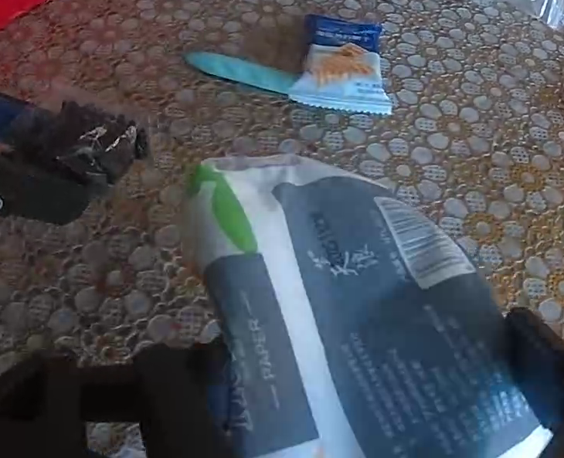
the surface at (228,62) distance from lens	31 cm
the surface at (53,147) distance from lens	19 cm
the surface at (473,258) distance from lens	25 cm
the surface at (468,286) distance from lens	13 cm
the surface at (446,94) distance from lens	31 cm
